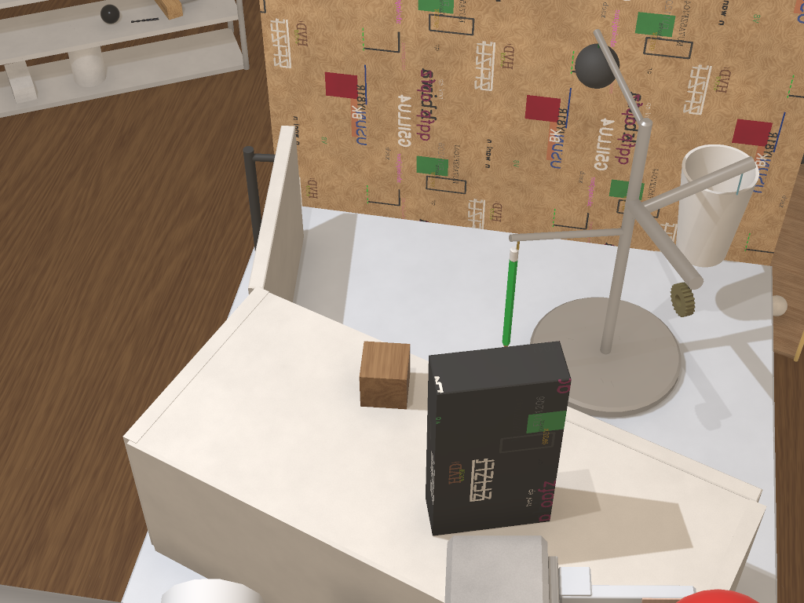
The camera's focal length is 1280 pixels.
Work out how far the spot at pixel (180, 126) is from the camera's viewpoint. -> Approximately 286.2 cm.
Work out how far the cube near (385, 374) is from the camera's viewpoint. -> Approximately 101.9 cm.
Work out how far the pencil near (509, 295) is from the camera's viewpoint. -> Approximately 117.1 cm.
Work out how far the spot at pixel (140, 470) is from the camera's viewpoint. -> Approximately 104.2 cm.
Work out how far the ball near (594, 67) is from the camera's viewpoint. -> Approximately 112.6 cm.
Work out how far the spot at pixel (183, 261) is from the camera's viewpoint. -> Approximately 257.2 cm.
